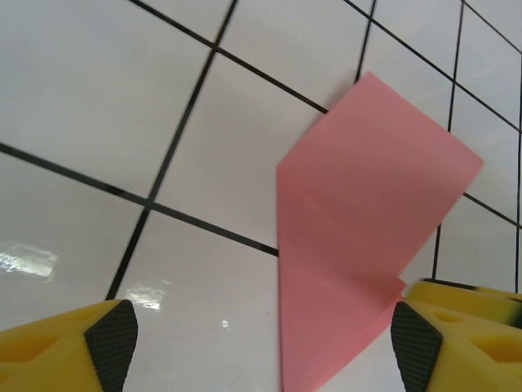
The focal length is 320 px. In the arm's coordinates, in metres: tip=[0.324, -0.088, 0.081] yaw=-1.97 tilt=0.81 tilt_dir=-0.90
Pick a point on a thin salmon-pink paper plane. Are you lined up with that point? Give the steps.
Thin salmon-pink paper plane: at (369, 183)
Spot straight below the gripper: (195, 297)
Error right in the picture ≈ 0.110 m
Error up in the picture ≈ 0.069 m
Picture right, in the arm's axes = (cos(yaw), sin(yaw)) = (cos(-1.97), sin(-1.97)) = (-0.389, -0.921)
Picture up, in the arm's axes = (-sin(yaw), cos(yaw)) = (0.921, -0.389)
Move = error right × picture right + error up × picture up = 0.110 × (-0.389, -0.921) + 0.069 × (0.921, -0.389) = (0.021, -0.128) m
New position = tip + move = (0.324, -0.088) + (0.021, -0.128) = (0.345, -0.216) m
Distance to move = √(0.021² + (-0.128)²) = 0.130 m
Lined up (within 0.02 m)? 0.130 ≥ 0.02, so no
